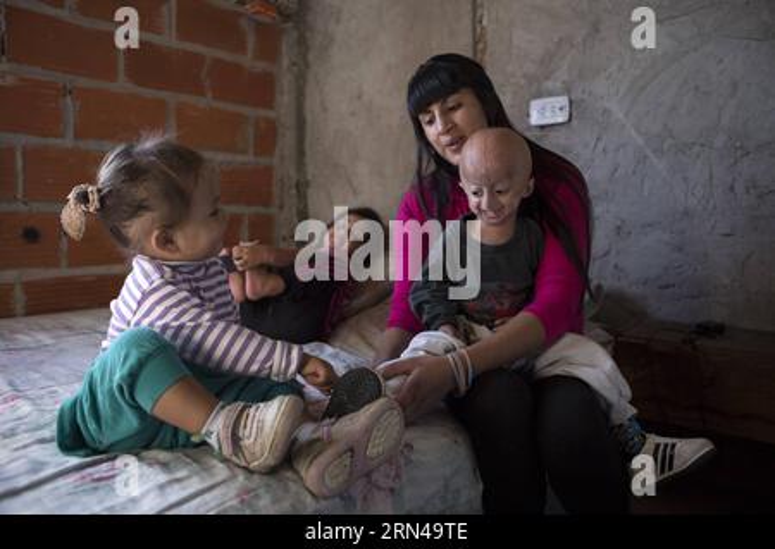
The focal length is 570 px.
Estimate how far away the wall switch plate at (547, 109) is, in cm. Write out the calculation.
Edges: (528, 113), (571, 108)
True span ~ 14.0 cm
Span in the image = sqrt((571 - 528)**2 + (113 - 108)**2) = 43 px
Depth = focal length * true span / span in the image = 570 * 14.0 / 43 = 185.6 cm
